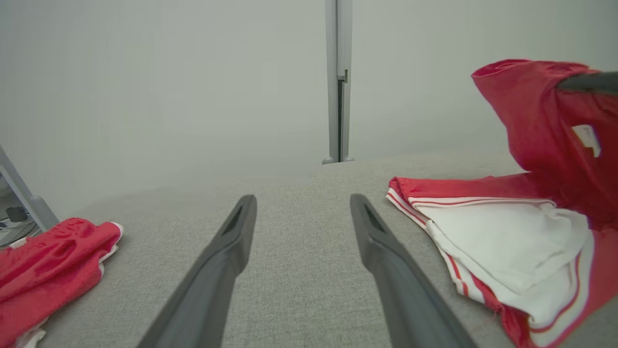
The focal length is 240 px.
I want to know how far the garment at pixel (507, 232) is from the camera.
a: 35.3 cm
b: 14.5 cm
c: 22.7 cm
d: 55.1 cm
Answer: c
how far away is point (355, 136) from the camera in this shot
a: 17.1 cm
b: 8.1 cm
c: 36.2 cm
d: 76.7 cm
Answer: d
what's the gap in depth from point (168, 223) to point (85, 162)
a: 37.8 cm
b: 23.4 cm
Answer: a
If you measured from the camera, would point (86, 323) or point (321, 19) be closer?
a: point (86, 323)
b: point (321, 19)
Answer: a
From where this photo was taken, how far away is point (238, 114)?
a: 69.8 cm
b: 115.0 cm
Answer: a
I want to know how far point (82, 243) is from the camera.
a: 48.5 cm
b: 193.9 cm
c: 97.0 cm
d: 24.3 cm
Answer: d
